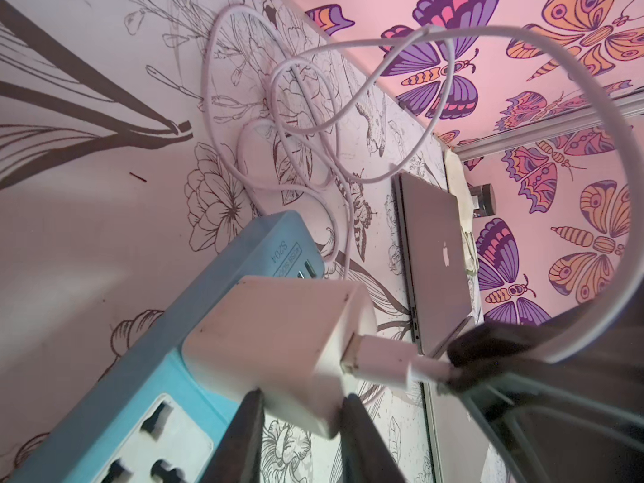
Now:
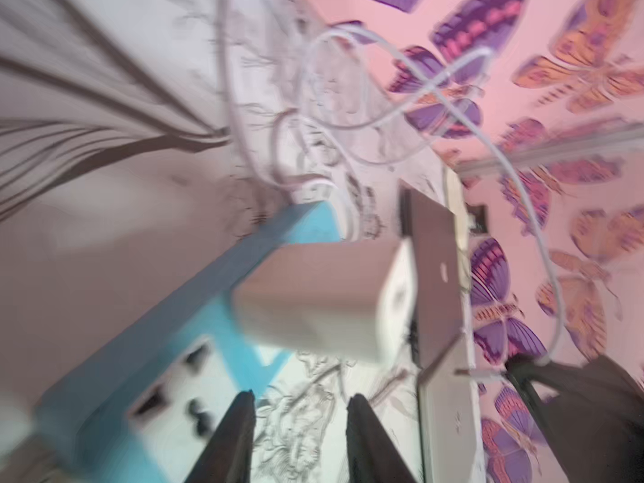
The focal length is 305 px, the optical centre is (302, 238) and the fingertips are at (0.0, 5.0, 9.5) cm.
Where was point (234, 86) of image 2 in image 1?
[197, 78]
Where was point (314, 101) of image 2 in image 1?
[288, 90]
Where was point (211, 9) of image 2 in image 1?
[167, 2]
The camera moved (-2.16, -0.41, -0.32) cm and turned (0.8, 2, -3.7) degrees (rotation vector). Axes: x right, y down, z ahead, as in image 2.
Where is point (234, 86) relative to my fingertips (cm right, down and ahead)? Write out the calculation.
Same point in image 1: (197, 78)
Lens distortion: small
Corrected for the turn = (197, 78) rotated by (-0.8, -2, 3.7) degrees = (196, 75)
Parallax in x = 196 − 234 = -38 px
Pixels from centre = 196 − 302 = -106 px
Depth = (focal length × move right − pixels from centre × move ahead) / parallax = (305 × (-2.16) − (-106) × (-0.32)) / (-38) = (-658.8 − 33.92) / (-38) = -692.72 / (-38) = 18.2 cm
Right of the camera ≈ -4.1 cm
Down from the camera ≈ -8.5 cm
Offset = (right, down, depth) − fingertips = (-4.1, -8.5, 18.2) − (0.0, 5.0, 9.5) = (-4.1, -13.5, 8.7) cm
Between the fingers? no
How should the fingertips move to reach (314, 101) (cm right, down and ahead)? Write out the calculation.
Same point in image 1: (288, 90)
Lens distortion: small
Corrected for the turn = (288, 90) rotated by (-0.8, -2, 3.7) degrees = (287, 94)
Parallax in x = 287 − 314 = -27 px
Pixels from centre = 287 − 302 = -15 px
Depth = (focal length × move right − pixels from centre × move ahead) / parallax = (305 × (-2.16) − (-15) × (-0.32)) / (-27) = (-658.8 − 4.8) / (-27) = -663.6 / (-27) = 24.6 cm
Right of the camera ≈ 0.9 cm
Down from the camera ≈ -10.4 cm
Offset = (right, down, depth) − fingertips = (0.9, -10.4, 24.6) − (0.0, 5.0, 9.5) = (0.9, -15.4, 15.1) cm
Between the fingers? no
